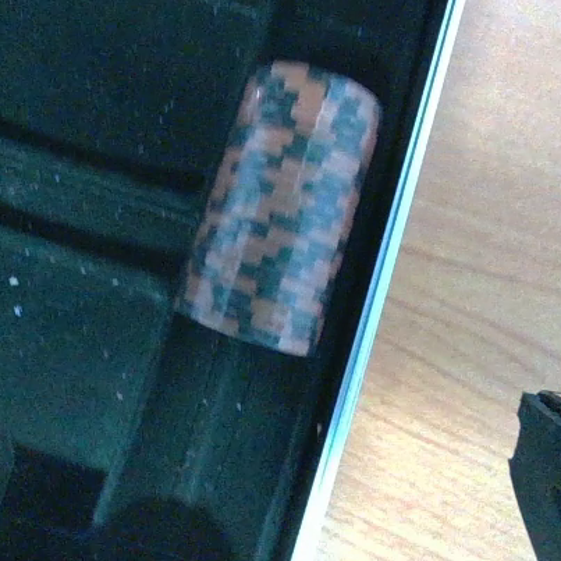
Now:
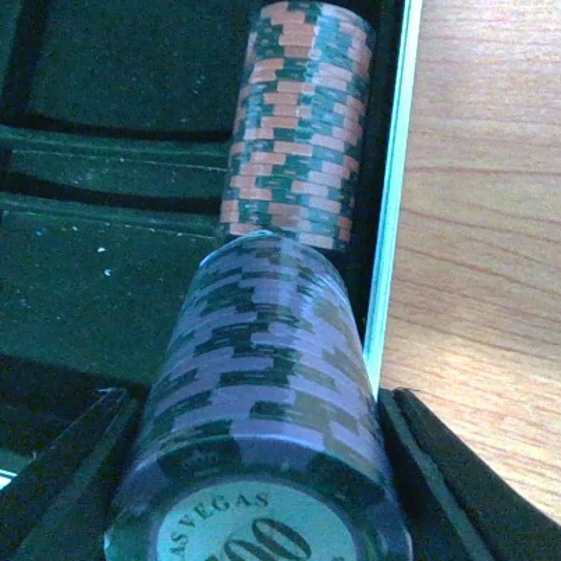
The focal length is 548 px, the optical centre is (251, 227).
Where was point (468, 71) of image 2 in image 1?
[445, 156]
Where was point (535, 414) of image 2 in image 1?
[441, 507]
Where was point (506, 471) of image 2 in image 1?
[402, 559]
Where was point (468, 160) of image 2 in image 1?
[428, 246]
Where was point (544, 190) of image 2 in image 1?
[491, 292]
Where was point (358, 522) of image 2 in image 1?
moved
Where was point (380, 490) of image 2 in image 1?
out of view
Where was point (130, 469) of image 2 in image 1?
on the gripper
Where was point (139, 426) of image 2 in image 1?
on the gripper
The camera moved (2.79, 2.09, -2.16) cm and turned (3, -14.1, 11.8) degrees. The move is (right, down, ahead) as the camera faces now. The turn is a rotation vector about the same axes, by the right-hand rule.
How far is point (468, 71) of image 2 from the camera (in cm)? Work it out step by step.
Same point in image 1: (445, 156)
Lens distortion: small
With the camera's turn undone = (445, 156) rotated by (-3, 14.1, -11.8) degrees = (593, 120)
Shift in x = 593 - 468 = 125 px
Pixels from centre = 593 - 251 = 342 px
Depth = (focal length × move right - pixels from centre × move ahead) / shift = (548 × 2.79 - 342 × (-2.16)) / 125 = (1528.92 - (-738.72)) / 125 = 2267.64 / 125 = 18.1 cm
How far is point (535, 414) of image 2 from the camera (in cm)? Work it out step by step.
Same point in image 1: (441, 507)
Lens distortion: small
With the camera's turn undone = (441, 507) rotated by (-3, 14.1, -11.8) degrees = (688, 520)
Shift in x = 688 - 535 = 153 px
Pixels from centre = 688 - 251 = 437 px
Depth = (focal length × move right - pixels from centre × move ahead) / shift = (548 × 2.79 - 437 × (-2.16)) / 153 = (1528.92 - (-943.92)) / 153 = 2472.84 / 153 = 16.2 cm
